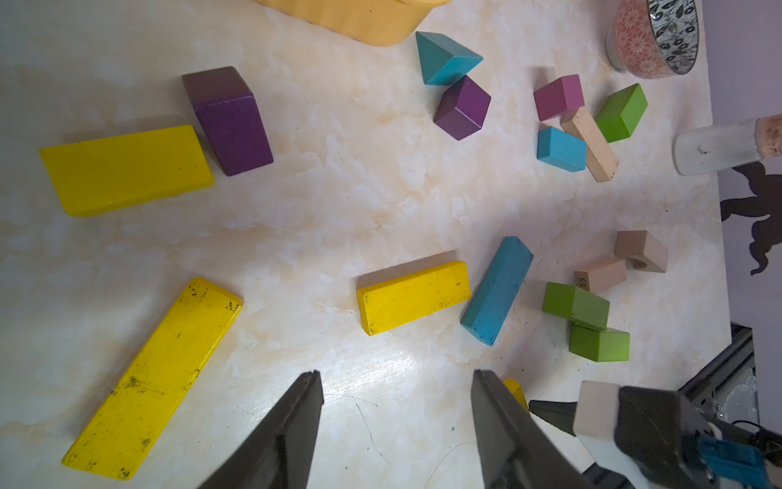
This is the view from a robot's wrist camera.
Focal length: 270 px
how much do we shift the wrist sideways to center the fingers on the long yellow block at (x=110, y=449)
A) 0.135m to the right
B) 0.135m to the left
B)
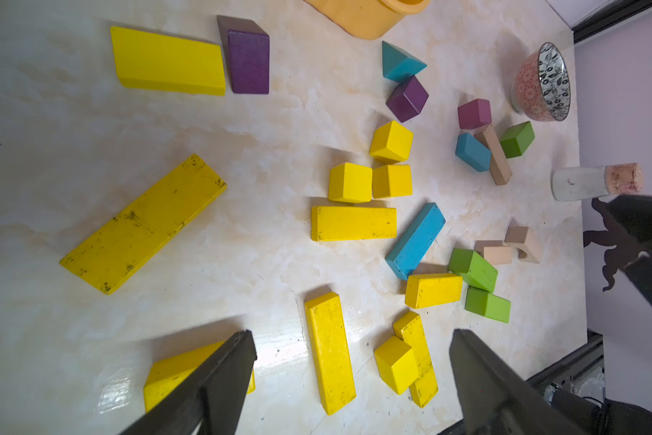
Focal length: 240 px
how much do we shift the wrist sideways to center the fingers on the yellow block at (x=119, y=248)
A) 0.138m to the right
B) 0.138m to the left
B)
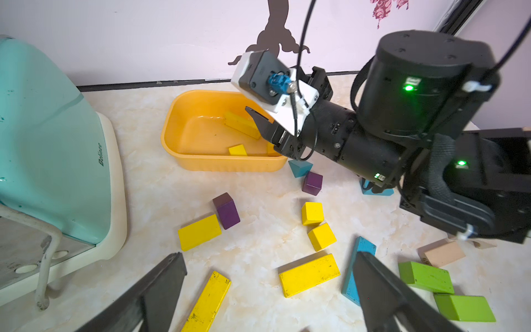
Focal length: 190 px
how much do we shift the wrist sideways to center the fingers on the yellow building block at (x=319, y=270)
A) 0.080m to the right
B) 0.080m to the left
A)
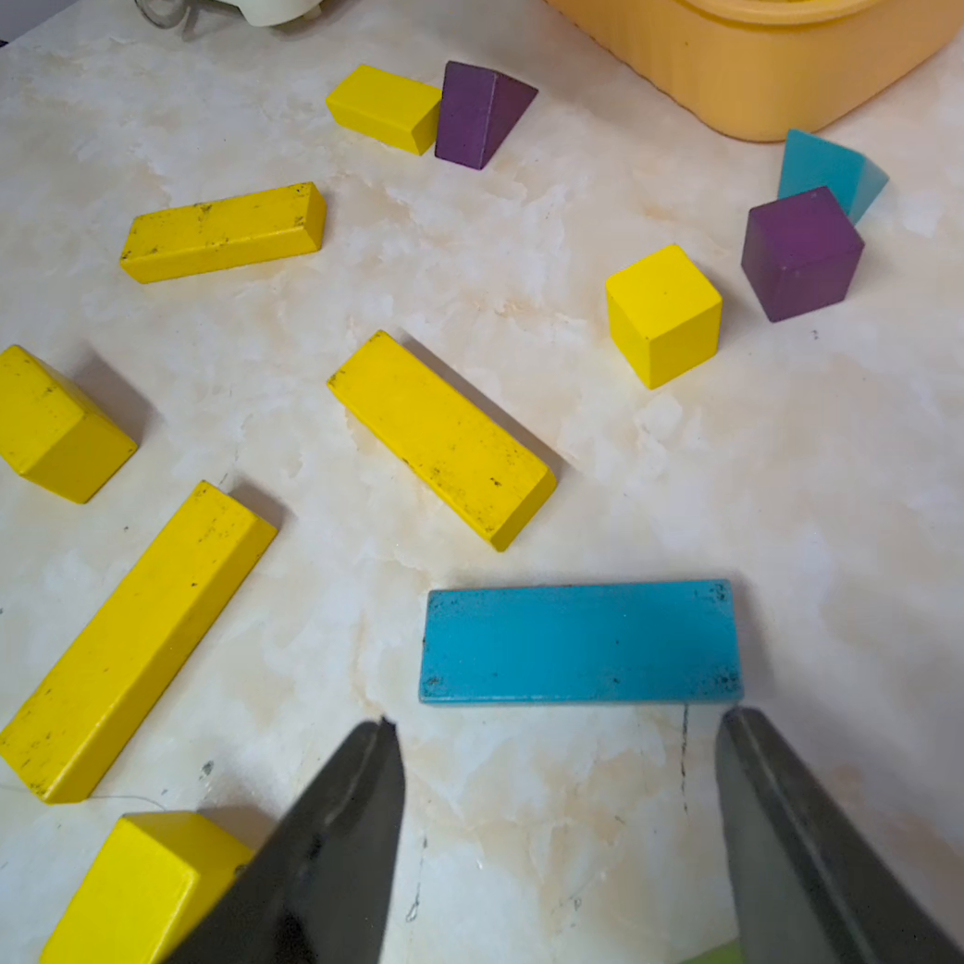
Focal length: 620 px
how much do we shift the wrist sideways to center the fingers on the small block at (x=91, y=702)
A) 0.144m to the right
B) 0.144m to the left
B)
